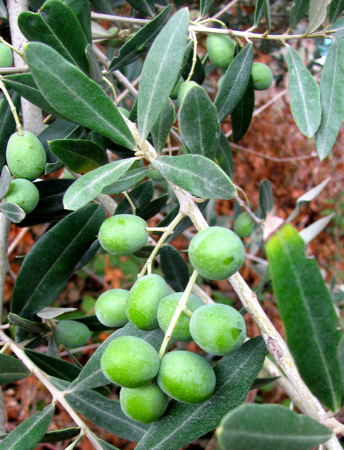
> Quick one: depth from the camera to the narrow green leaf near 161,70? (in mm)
194 mm.
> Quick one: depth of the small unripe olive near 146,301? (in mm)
190 mm.
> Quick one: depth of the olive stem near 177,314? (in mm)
180 mm.
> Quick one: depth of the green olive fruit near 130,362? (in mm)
172 mm.
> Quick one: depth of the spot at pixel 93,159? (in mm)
233 mm.
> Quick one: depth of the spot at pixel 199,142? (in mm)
201 mm.
